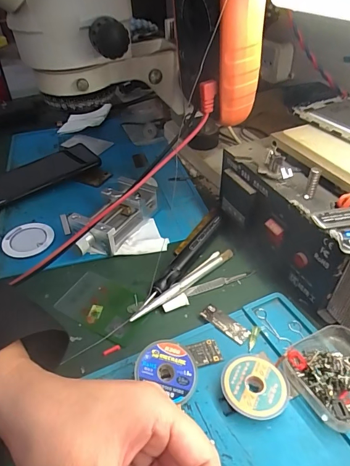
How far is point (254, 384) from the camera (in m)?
0.244
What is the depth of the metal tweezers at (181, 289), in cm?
33.5
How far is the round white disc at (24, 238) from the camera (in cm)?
40.2
